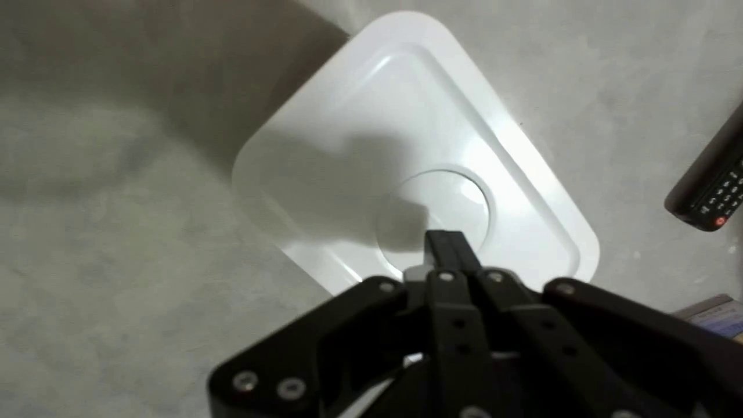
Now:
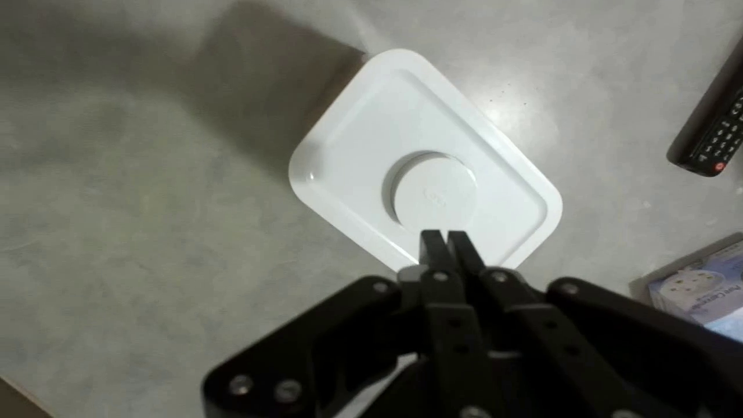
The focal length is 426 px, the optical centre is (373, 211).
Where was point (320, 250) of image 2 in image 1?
[259, 272]
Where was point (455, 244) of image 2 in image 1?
on the gripper
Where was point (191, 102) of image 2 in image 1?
[106, 64]
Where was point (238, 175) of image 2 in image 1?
[161, 166]
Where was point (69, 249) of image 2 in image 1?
out of view
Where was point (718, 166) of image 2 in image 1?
[719, 221]
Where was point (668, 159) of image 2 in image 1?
[666, 207]
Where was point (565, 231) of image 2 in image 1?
hidden
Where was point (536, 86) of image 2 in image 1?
[536, 105]
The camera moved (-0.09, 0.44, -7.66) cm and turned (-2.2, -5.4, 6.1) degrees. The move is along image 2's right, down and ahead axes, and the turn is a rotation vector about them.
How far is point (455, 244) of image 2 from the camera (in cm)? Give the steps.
Match in image 1: it moves with the camera, so can't triangulate
Depth: about 15.9 cm
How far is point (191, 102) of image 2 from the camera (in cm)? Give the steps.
Match in image 1: (106, 64)
Lens distortion: small
Without the rotation = (106, 64) rotated by (2.2, 5.4, -6.1) degrees = (142, 80)
Parallax in x = 142 - 191 = -49 px
Pixels from centre = 142 - 373 = -231 px
Depth = (focal length * move right - pixels from centre * move ahead) / parallax = (426 * (-0.09) - (-231) * (-7.66)) / (-49) = (-38.34 - 1769.46) / (-49) = -1807.8 / (-49) = 36.9 cm
